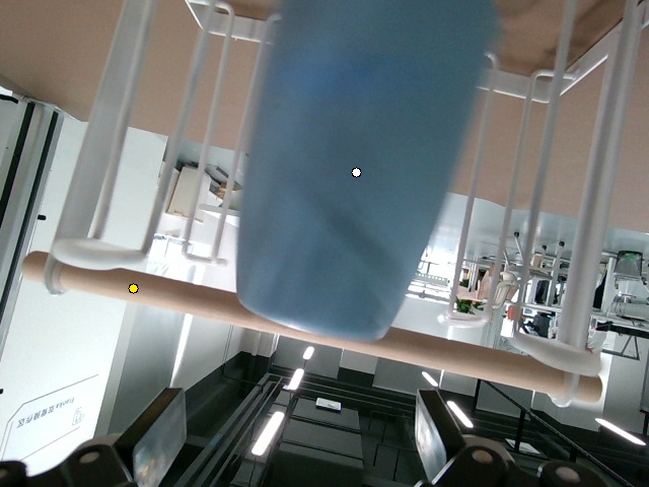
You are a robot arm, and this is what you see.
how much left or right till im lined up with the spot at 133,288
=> Left 7.1 centimetres.
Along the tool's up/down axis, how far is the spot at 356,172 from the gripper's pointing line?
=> Up 8.8 centimetres.
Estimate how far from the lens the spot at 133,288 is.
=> About 16.4 centimetres.
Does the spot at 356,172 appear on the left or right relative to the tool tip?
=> Right.
